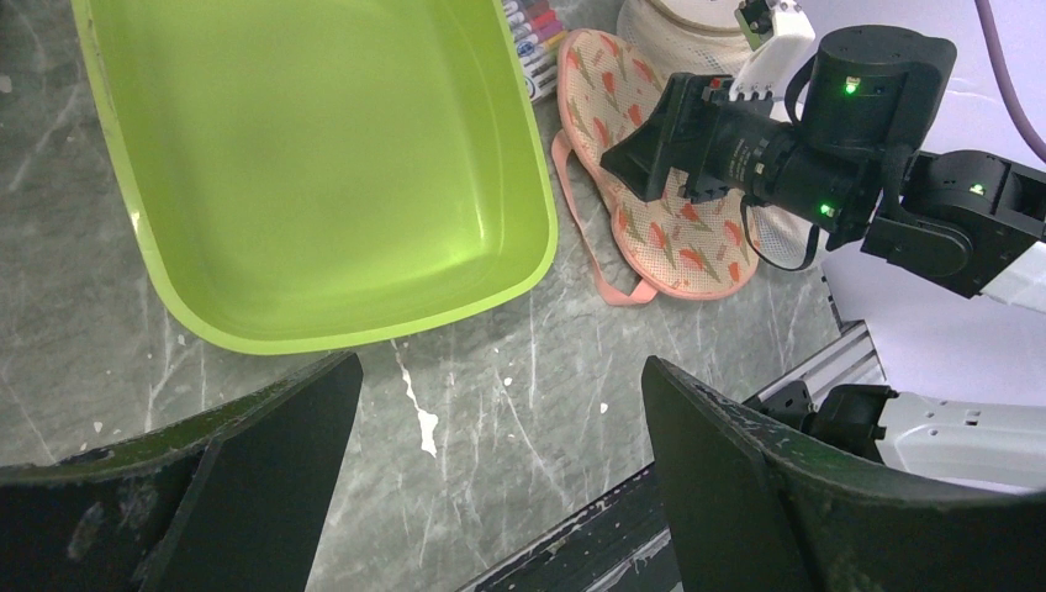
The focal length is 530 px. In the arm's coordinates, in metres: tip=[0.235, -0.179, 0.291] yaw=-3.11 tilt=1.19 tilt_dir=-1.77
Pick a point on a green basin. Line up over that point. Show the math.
Green basin: at (328, 157)
Where the gripper would land: (319, 401)
Gap right in the picture ≈ -0.012 m
Gap up in the picture ≈ 0.189 m
Picture right, in the arm's axes = (cos(yaw), sin(yaw)) = (cos(-3.11), sin(-3.11)) = (-1.000, -0.032)
Picture up, in the arm's axes = (-sin(yaw), cos(yaw)) = (0.032, -1.000)
Move = gap right × picture right + gap up × picture up = -0.012 × (-1.000, -0.032) + 0.189 × (0.032, -1.000) = (0.018, -0.189) m
Goal = tip + move = (0.235, -0.179) + (0.018, -0.189) = (0.253, -0.368) m
Distance to move = √(0.018² + (-0.189)²) = 0.190 m
Lined up before moving (within 0.02 m)? 0.190 ≥ 0.02, so no
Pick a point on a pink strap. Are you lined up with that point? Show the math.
Pink strap: at (644, 292)
Where the gripper would land: (319, 401)
Gap right in the picture ≈ 0.305 m
Gap up in the picture ≈ 0.121 m
Picture right, in the arm's axes = (cos(yaw), sin(yaw)) = (cos(-3.11), sin(-3.11)) = (-1.000, -0.032)
Picture up, in the arm's axes = (-sin(yaw), cos(yaw)) = (0.032, -1.000)
Move = gap right × picture right + gap up × picture up = 0.305 × (-1.000, -0.032) + 0.121 × (0.032, -1.000) = (-0.301, -0.131) m
Goal = tip + move = (0.235, -0.179) + (-0.301, -0.131) = (-0.066, -0.310) m
Distance to move = √((-0.301)² + (-0.131)²) = 0.328 m
Lined up (within 0.02 m)? 0.328 ≥ 0.02, so no
